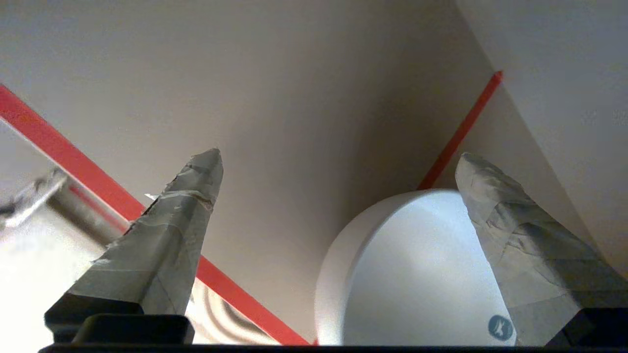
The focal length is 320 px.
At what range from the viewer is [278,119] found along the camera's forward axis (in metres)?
0.182

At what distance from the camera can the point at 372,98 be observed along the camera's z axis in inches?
8.37

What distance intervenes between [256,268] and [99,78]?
11.9 cm

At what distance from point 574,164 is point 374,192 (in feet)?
0.719

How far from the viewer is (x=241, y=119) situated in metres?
0.172

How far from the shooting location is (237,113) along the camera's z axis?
17.1 centimetres

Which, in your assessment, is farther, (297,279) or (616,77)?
(616,77)

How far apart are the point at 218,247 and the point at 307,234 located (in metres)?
0.051

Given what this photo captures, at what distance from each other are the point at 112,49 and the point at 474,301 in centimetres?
22.7

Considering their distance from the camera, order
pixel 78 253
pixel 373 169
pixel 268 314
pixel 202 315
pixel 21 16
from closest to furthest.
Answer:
pixel 21 16
pixel 268 314
pixel 373 169
pixel 202 315
pixel 78 253

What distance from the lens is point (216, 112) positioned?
16.6cm

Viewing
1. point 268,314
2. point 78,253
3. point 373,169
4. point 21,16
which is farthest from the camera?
point 78,253

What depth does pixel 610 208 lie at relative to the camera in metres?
0.300

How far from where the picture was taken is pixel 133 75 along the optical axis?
14.8cm

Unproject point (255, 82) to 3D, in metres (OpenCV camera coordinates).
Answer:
(-0.032, -0.054, 0.176)

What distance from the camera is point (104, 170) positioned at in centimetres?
14.2

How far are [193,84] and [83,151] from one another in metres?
0.058

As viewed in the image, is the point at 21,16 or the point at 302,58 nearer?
the point at 21,16

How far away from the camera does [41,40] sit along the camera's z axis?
0.436 feet

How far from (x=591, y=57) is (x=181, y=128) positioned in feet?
0.928

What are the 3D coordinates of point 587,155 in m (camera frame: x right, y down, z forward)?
(0.242, -0.022, 0.279)

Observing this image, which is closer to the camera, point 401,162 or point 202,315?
point 401,162

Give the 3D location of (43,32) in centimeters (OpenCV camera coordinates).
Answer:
(-11.4, -6.2, 13.3)
